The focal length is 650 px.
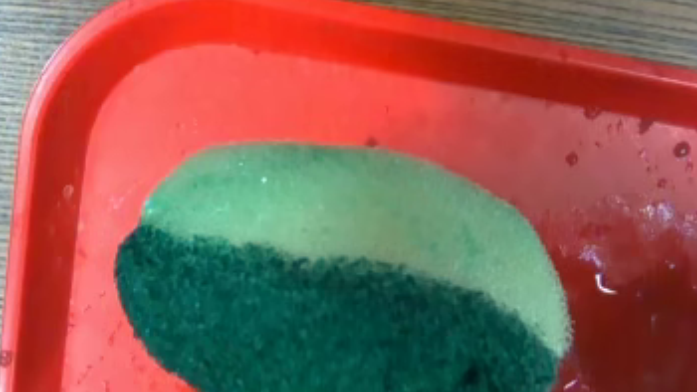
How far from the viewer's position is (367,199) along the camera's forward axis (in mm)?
78

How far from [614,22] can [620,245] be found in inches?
2.73

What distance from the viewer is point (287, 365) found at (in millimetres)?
73

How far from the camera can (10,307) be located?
0.161 meters

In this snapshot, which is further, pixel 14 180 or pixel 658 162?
pixel 658 162

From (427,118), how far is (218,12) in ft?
0.216

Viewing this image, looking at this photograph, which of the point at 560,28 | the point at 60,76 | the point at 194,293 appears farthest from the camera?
the point at 560,28

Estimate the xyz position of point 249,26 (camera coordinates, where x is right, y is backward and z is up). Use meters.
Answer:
(-0.026, -0.165, 0.044)

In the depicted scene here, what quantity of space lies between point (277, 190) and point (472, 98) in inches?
4.84

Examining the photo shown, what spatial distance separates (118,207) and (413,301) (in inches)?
4.90

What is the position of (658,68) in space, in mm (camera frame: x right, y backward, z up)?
(87, -183, 36)

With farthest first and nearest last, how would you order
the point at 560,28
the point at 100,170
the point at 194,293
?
the point at 560,28 > the point at 100,170 > the point at 194,293

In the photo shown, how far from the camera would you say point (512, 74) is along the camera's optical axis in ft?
0.596

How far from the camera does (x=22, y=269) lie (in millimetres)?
160

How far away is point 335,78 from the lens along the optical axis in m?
0.180

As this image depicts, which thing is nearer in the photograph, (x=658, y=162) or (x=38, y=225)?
(x=38, y=225)

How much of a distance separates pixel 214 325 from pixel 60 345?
128 mm

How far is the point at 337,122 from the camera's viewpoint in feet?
0.600

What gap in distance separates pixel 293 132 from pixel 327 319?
11.4cm

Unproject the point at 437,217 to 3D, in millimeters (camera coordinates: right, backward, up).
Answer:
(11, -80, -3)

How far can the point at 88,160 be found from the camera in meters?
0.172

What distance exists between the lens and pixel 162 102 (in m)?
0.172

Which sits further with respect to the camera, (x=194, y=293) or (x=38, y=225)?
(x=38, y=225)
